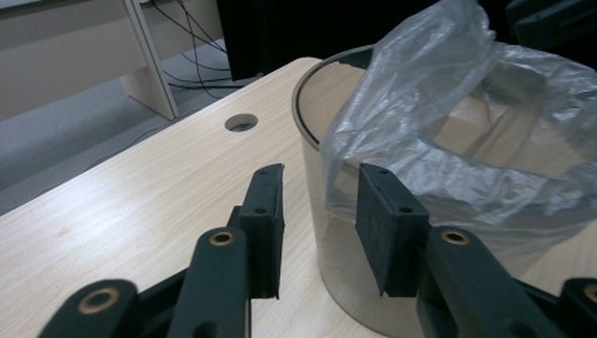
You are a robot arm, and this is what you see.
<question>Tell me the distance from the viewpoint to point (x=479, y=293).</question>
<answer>5.3 centimetres.</answer>
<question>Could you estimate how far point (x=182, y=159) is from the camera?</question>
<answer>Maybe 39.9 centimetres.</answer>
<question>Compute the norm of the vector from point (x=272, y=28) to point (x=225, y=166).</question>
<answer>Just about 122.1 centimetres.</answer>
